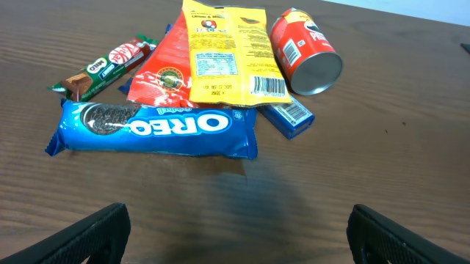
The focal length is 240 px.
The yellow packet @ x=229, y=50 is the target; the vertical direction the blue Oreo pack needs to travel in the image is up.
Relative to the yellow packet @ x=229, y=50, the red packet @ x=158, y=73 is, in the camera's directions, 7.7 centimeters to the left, 2.5 centimeters down and 0.2 centimeters back.
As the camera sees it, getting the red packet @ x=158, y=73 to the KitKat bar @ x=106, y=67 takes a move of 6.5 centimeters to the left, 1.1 centimeters up and 1.4 centimeters forward.
